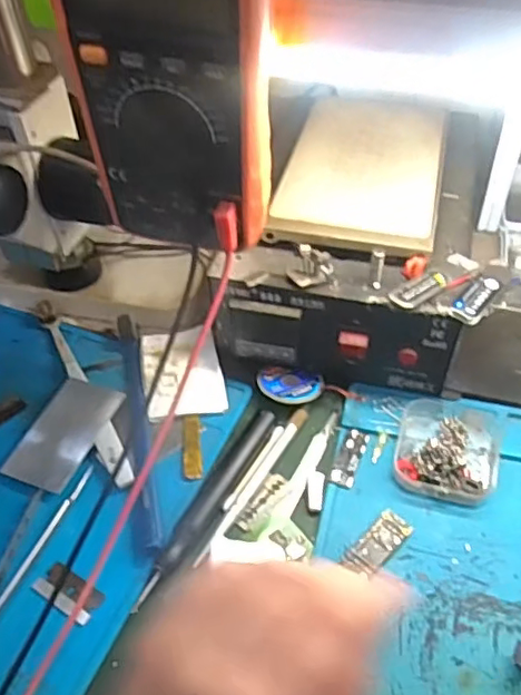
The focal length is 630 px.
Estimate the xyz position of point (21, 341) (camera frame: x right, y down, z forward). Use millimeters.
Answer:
(-181, -4, 490)

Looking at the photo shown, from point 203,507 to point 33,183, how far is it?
0.220 meters

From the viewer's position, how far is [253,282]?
0.402 metres

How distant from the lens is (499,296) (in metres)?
0.383

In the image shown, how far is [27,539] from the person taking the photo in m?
0.373

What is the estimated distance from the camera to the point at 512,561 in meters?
0.356

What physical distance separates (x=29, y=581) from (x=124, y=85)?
0.268 metres

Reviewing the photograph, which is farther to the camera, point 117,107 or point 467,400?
point 467,400

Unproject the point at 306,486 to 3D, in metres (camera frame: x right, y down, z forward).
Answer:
(0.029, 0.087, 0.396)

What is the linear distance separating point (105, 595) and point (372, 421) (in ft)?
0.652

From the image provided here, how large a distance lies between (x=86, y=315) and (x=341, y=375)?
0.681ft

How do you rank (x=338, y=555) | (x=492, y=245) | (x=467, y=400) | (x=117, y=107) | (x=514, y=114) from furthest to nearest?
1. (x=492, y=245)
2. (x=514, y=114)
3. (x=467, y=400)
4. (x=338, y=555)
5. (x=117, y=107)

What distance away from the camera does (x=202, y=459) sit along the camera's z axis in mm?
412

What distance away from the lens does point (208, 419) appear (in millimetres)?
432

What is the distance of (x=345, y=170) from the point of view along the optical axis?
458 mm

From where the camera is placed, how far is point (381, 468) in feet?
1.323

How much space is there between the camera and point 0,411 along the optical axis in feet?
1.459

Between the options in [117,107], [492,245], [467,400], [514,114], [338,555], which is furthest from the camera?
[492,245]

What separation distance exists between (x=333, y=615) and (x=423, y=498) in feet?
0.615

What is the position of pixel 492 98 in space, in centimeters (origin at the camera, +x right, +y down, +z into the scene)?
(18.1, -19.3, 49.3)

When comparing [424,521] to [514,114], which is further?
[514,114]

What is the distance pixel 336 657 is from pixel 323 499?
0.179 m

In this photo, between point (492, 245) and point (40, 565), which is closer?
point (40, 565)
